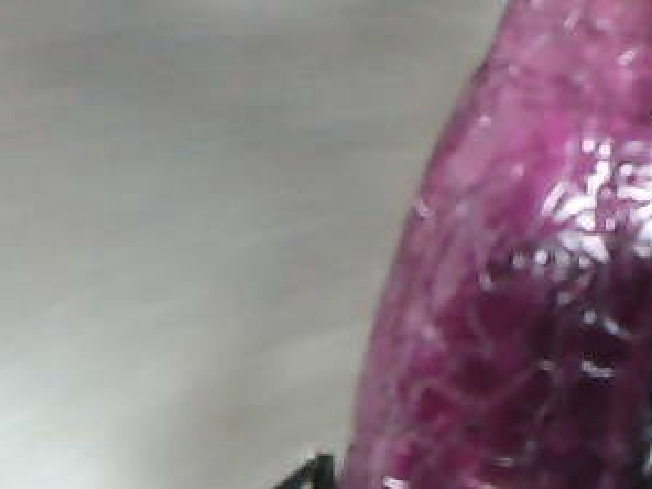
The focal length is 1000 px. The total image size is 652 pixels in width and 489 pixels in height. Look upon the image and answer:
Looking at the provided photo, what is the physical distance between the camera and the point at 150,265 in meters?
0.18

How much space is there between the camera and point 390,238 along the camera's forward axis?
173 mm

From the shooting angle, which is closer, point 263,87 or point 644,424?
point 644,424

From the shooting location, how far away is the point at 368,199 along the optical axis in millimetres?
172

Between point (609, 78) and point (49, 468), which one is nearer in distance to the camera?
point (609, 78)

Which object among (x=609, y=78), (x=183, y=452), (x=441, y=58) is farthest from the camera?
(x=183, y=452)

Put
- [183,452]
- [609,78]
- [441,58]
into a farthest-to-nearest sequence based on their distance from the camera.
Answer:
[183,452] > [441,58] > [609,78]

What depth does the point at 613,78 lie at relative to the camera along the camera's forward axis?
9.0cm

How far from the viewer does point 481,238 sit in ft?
0.30

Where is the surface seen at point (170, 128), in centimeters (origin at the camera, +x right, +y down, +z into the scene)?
(-2.6, -2.0, 17.6)

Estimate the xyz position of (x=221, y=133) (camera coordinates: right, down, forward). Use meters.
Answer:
(-0.017, -0.019, 0.175)

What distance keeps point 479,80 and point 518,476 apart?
39 millimetres

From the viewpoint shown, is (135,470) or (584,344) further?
(135,470)

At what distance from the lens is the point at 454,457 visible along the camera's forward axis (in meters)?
0.10

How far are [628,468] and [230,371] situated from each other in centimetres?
9.9

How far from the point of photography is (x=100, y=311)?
186 mm

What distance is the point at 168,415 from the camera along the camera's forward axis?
7.39 inches

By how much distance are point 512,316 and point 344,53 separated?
0.09m

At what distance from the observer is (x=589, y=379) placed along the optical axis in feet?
0.30

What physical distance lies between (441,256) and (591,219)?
0.048 ft

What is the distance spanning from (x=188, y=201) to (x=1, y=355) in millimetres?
46

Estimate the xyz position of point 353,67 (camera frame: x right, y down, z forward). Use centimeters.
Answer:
(0.5, -2.9, 16.8)
